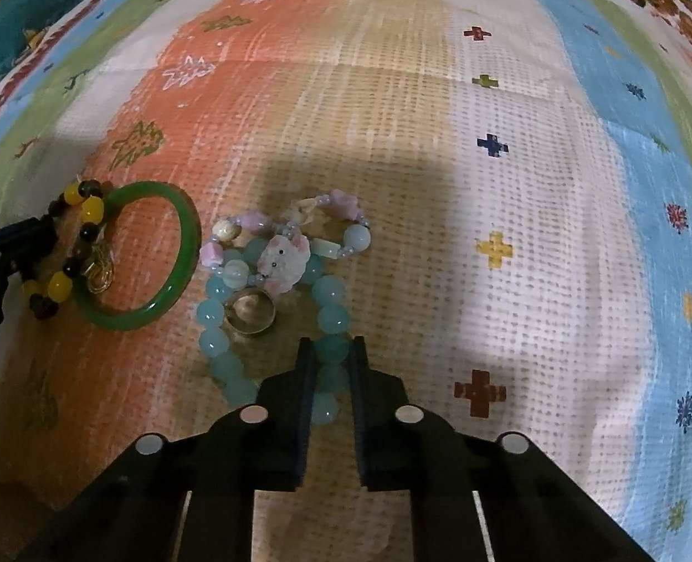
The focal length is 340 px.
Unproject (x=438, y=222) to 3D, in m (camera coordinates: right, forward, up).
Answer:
(0.038, 0.135, 0.024)

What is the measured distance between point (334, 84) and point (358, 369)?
5.92 inches

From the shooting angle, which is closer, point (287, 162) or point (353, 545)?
point (353, 545)

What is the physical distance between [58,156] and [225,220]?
0.160 metres

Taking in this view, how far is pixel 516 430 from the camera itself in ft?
0.341

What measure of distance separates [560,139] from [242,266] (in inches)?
6.88

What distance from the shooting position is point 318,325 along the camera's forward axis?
12.2 centimetres

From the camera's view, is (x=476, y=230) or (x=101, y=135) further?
(x=101, y=135)

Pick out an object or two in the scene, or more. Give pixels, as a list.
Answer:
- ring [249, 314]
- pale blue bracelet [277, 328]
- pink charm bracelet [294, 239]

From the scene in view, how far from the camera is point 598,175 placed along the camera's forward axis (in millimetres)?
140

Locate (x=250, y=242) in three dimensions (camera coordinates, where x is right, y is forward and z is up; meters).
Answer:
(-0.037, 0.128, 0.015)

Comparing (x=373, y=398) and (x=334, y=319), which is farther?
(x=334, y=319)

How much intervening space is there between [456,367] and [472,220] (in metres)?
0.061

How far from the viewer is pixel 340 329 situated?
12.0 centimetres

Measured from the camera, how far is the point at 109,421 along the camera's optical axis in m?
0.109

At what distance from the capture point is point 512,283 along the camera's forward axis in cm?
12.4

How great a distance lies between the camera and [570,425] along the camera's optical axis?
0.333ft

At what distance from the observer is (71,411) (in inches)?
4.26
